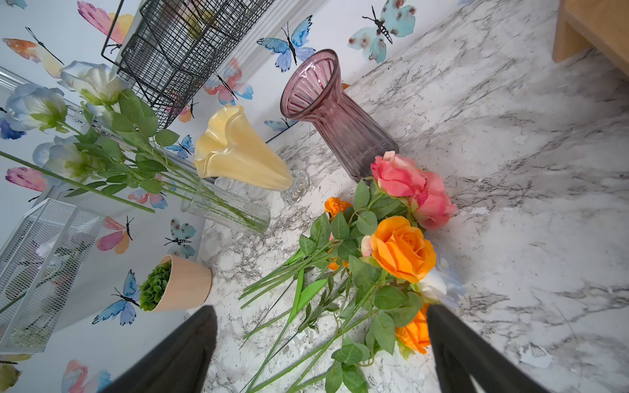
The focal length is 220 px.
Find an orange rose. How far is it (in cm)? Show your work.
Location: (405, 254)
Edges: (383, 268), (421, 231)
Size in pixels = √((421 − 383)² + (268 − 231)²) = 53 px
Real size ≈ 6.3 cm
Distance = focal length × real size ÷ size in pixels = 220 × 6.3 ÷ 53 = 26.2 cm
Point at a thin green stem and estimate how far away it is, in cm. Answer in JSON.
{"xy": [73, 183], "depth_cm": 39.1}
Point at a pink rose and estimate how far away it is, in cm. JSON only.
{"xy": [398, 176], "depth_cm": 29.5}
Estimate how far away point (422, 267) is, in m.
0.24
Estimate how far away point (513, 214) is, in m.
0.28
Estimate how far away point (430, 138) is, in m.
0.38
